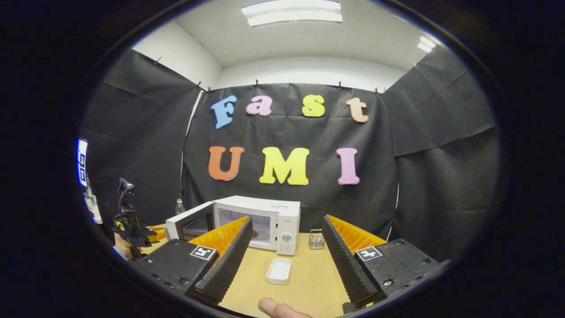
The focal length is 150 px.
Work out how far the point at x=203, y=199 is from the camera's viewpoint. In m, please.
0.941 m
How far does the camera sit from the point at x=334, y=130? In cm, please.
100.9 cm
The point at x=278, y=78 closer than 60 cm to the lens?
no
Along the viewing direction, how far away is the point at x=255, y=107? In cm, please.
112.9 cm
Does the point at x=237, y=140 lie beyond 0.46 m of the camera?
yes
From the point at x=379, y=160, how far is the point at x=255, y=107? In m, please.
1.133 m
